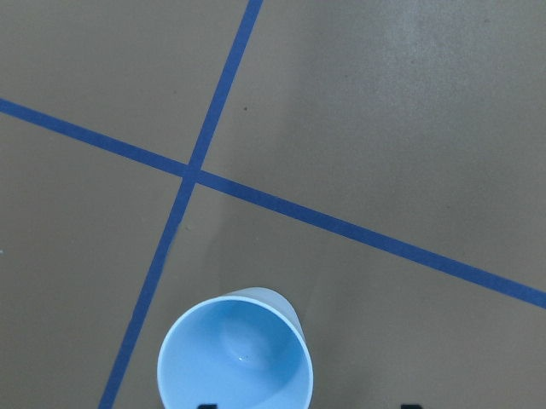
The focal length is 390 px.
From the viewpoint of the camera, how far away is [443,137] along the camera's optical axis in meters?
0.262

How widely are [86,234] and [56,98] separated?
10.5 centimetres

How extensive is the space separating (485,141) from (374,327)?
0.144 metres

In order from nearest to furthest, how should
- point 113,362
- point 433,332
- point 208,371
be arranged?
1. point 208,371
2. point 433,332
3. point 113,362

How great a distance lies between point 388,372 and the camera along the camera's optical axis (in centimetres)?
26.2

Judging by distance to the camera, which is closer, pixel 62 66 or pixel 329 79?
pixel 329 79

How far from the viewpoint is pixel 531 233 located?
0.254 m

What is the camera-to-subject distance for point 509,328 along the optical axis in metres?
0.254

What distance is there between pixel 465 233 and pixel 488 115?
79 millimetres

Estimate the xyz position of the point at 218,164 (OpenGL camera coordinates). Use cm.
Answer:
(-3.9, 2.8, -27.9)

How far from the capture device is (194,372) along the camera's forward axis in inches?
8.84

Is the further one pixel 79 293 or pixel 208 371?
pixel 79 293

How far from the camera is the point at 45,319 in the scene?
0.957ft

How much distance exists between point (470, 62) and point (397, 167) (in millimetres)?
84

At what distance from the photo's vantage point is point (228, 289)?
0.906 ft

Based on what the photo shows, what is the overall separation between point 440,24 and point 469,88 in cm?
4.8

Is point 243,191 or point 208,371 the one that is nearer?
point 208,371

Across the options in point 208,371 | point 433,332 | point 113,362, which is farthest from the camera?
point 113,362

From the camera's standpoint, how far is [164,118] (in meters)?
0.285

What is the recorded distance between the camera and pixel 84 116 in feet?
0.957

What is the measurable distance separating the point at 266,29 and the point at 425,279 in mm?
204

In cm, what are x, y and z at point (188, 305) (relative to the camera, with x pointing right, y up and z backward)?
(-6.0, -7.3, -27.9)

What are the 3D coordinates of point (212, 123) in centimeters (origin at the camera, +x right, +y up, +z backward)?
(-4.3, 5.7, -28.1)
